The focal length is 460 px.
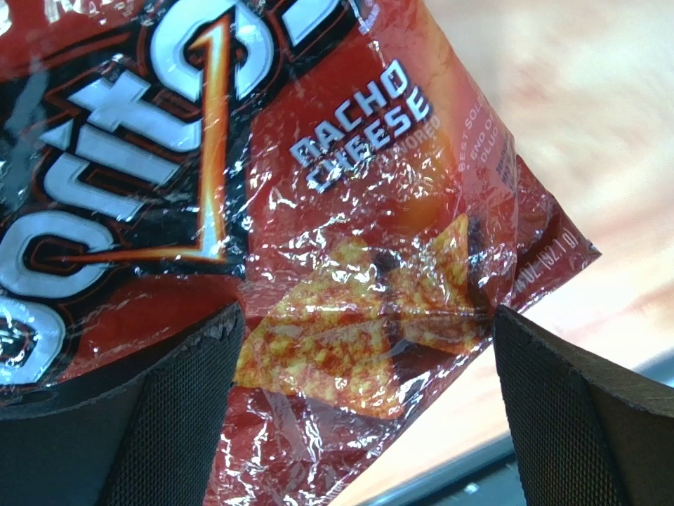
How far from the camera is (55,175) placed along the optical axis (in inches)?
4.08

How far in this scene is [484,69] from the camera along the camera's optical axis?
0.145 m

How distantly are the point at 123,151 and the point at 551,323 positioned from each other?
0.207m

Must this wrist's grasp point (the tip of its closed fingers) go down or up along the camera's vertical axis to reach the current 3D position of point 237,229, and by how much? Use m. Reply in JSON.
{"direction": "up", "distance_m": 0.026}

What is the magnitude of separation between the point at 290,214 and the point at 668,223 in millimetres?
204

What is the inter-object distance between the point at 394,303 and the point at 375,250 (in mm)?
19

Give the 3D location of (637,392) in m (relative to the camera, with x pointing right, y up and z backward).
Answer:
(0.054, -0.025, -0.077)

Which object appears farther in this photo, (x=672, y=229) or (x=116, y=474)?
(x=672, y=229)

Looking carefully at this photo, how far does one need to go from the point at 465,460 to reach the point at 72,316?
233mm

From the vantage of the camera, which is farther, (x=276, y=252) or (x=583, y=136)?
(x=583, y=136)

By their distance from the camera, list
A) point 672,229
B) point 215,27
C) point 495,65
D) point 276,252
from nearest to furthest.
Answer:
1. point 215,27
2. point 276,252
3. point 495,65
4. point 672,229

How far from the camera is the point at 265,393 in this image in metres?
0.147

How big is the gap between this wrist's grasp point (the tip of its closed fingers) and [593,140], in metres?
0.116

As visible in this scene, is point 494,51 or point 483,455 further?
point 483,455

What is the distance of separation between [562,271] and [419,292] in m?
0.056

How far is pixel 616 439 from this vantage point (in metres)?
0.072

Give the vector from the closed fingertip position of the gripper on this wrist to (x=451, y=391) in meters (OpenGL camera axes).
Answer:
(0.047, -0.049, -0.075)

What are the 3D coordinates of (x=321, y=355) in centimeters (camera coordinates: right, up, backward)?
(-0.5, -3.2, -14.1)

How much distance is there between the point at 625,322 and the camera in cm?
24.8

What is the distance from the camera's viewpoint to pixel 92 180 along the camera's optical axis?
0.346 feet

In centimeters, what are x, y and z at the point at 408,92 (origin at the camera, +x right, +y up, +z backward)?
(1.7, 3.8, -10.7)

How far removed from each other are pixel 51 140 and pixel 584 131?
0.173 meters

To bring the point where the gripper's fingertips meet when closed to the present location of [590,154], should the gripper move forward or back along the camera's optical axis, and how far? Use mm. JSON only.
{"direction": "forward", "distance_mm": 29}

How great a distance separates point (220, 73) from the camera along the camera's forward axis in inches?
3.88

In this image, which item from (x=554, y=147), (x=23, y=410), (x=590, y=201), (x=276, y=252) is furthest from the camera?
(x=590, y=201)

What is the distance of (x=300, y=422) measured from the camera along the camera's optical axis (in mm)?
153

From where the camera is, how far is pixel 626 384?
0.267ft
